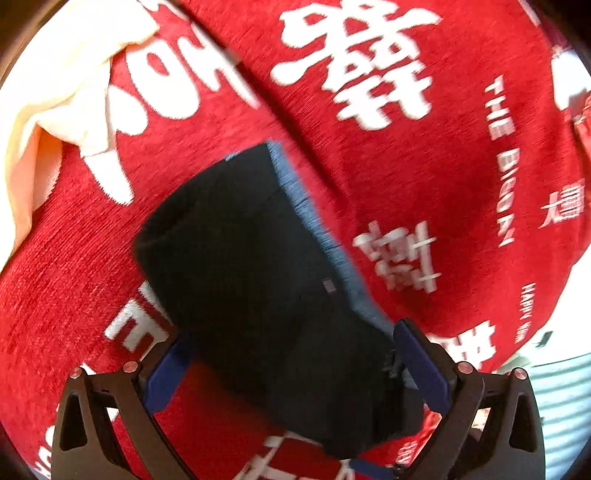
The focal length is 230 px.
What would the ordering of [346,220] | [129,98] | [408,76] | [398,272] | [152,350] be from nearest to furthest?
[152,350] → [129,98] → [408,76] → [346,220] → [398,272]

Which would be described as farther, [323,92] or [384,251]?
[384,251]

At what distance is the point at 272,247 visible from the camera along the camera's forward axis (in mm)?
165

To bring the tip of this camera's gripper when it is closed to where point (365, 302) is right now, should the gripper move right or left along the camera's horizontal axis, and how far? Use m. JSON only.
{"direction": "right", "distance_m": 0.091}

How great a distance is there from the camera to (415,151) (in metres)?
0.259

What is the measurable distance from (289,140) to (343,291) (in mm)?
193

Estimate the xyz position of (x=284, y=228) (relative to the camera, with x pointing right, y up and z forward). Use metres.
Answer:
(-0.009, 0.018, 0.177)

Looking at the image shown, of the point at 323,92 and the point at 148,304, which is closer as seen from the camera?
the point at 148,304

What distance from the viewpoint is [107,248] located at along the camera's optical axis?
0.320 ft

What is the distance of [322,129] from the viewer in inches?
9.77

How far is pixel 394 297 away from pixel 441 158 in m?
0.280

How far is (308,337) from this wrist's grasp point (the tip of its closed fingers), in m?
0.071

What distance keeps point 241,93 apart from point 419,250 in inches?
14.11

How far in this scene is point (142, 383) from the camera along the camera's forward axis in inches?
2.23

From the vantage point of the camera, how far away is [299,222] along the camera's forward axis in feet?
0.627

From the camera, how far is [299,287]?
18.4 centimetres

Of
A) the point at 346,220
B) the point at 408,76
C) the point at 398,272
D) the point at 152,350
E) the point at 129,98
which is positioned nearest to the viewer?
the point at 152,350

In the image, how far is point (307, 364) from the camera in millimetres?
184

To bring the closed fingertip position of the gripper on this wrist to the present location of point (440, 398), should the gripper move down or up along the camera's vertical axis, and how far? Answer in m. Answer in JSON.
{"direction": "down", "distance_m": 0.018}

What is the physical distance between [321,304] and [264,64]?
262 millimetres

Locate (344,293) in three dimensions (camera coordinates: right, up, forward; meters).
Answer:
(0.053, -0.046, 0.243)

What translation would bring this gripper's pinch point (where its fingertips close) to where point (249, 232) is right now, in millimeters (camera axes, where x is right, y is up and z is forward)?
(-31, 48, 21)

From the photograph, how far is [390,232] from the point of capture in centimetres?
35.7

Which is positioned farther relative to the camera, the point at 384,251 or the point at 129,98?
the point at 384,251

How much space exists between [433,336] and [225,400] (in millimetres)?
559

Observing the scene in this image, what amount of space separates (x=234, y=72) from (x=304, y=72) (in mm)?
96

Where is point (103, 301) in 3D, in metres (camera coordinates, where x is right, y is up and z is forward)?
(-0.106, -0.028, 0.090)
